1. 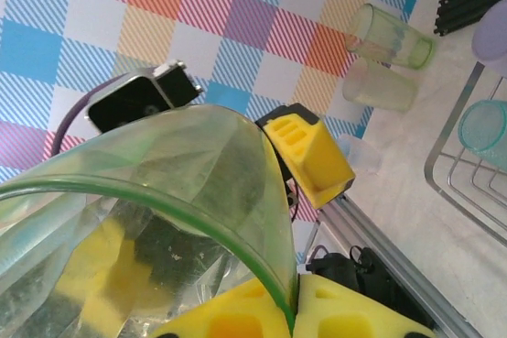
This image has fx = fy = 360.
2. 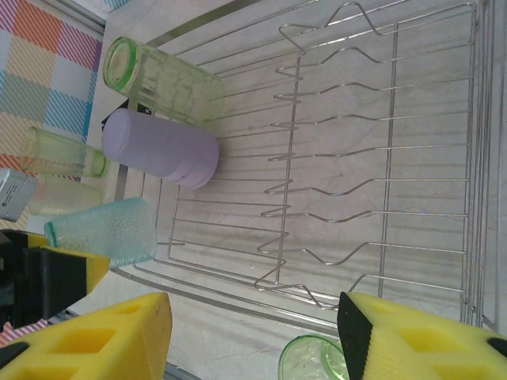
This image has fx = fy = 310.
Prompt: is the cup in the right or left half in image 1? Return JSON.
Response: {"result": "right"}

